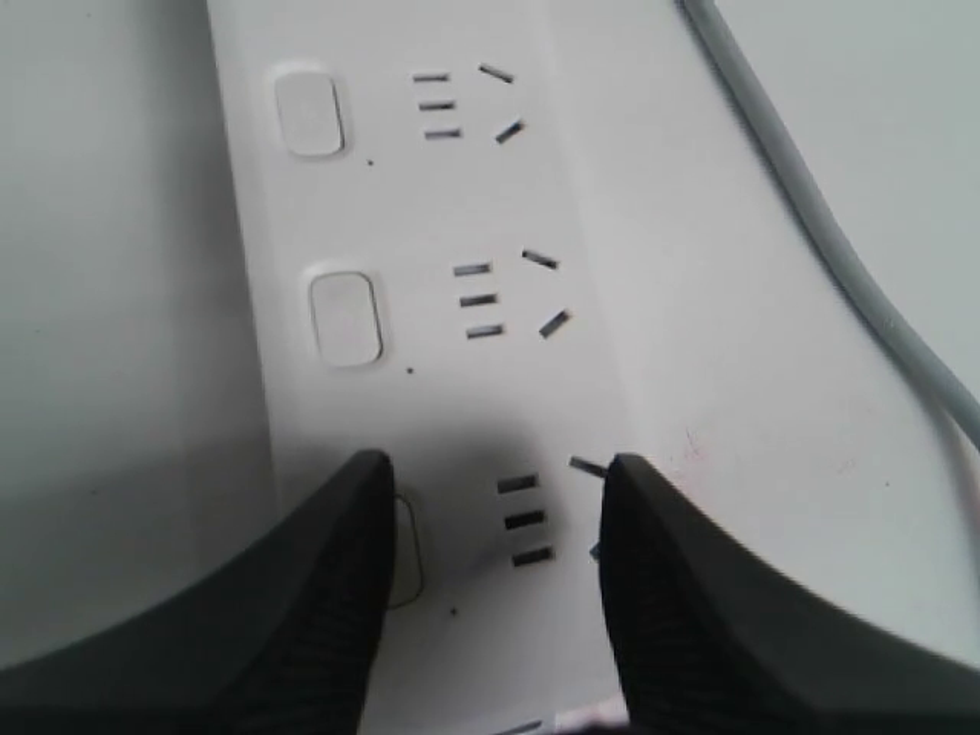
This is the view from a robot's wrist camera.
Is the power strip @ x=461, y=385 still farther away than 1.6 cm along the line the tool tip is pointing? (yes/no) Yes
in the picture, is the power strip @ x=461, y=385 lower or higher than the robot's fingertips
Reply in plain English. The power strip @ x=461, y=385 is higher in the picture.
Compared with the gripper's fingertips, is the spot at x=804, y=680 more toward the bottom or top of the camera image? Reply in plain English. The spot at x=804, y=680 is nearer the bottom of the camera image than the gripper's fingertips.
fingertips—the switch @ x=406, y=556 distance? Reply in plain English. Measured at the fingertips, my distance to the switch @ x=406, y=556 is 19 mm.
